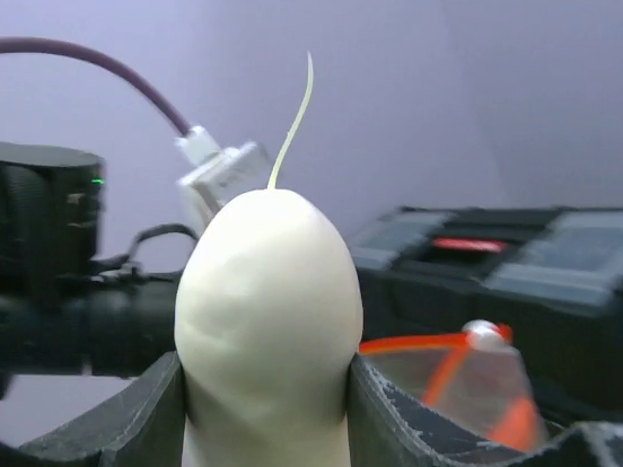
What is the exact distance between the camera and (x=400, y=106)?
75.2 cm

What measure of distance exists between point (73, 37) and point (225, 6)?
7.71 inches

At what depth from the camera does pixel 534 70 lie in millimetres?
676

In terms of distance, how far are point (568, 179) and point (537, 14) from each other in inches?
8.98

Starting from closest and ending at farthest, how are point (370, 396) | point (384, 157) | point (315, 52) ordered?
1. point (370, 396)
2. point (315, 52)
3. point (384, 157)

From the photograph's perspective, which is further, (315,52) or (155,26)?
(315,52)

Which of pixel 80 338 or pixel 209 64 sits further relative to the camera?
pixel 209 64

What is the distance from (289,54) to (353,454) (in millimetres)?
636

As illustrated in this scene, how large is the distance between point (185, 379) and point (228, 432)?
17 millimetres

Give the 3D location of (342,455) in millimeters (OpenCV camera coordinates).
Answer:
(8, 60, 131)

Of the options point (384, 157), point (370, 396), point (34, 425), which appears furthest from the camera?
point (384, 157)

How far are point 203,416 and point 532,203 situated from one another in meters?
0.78

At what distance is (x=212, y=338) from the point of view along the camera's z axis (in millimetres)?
115

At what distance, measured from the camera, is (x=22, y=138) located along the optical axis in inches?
21.67

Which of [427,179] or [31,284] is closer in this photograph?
[31,284]

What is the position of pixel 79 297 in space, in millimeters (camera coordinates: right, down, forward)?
(-121, 33, 246)

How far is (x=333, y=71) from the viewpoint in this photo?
70.7 centimetres

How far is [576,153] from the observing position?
2.239 feet

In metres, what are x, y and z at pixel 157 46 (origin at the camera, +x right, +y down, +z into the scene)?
(-0.196, -0.237, 0.613)

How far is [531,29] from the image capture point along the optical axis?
653mm

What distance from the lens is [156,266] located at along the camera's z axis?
62.7cm

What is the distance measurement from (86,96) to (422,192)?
49.8 cm

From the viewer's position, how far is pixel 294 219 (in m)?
0.12
